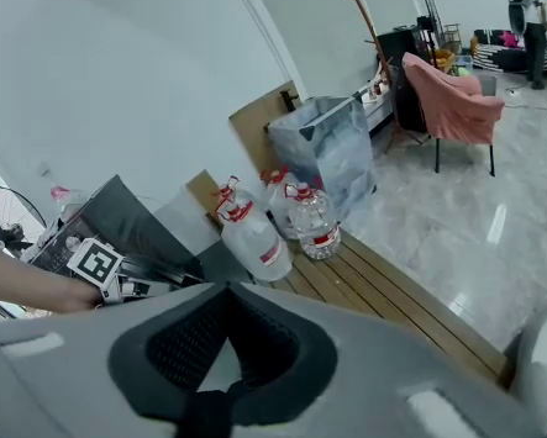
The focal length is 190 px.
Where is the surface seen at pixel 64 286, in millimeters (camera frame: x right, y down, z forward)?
(-315, 124, 177)

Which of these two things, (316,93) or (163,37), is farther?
(316,93)

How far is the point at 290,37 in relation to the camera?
3.987 ft

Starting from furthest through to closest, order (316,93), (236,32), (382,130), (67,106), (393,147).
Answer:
1. (382,130)
2. (393,147)
3. (316,93)
4. (236,32)
5. (67,106)

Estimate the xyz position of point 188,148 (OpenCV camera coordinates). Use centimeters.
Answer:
(-57.1, -47.9, 112.2)

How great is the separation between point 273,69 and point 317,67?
2.151ft

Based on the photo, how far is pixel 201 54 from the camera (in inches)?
34.19

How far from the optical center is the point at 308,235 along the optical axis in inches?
41.02

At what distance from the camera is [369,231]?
4.249ft

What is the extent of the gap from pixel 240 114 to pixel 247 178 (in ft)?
1.64

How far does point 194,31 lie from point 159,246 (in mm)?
1359

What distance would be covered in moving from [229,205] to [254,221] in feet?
0.52

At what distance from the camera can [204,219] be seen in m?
1.30

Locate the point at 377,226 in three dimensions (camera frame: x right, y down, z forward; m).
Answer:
(0.731, 0.063, 1.299)

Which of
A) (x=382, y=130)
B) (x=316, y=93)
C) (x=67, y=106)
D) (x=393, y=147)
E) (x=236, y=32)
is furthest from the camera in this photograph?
(x=382, y=130)

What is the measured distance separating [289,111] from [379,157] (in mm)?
1067

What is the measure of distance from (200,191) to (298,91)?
109.7 centimetres

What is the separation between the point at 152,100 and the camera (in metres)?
0.86

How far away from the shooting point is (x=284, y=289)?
1044mm

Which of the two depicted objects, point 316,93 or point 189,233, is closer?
point 189,233

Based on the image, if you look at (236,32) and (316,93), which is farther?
(316,93)

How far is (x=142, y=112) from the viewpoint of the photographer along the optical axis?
2.836 feet

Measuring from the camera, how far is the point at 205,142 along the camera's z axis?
116.1cm
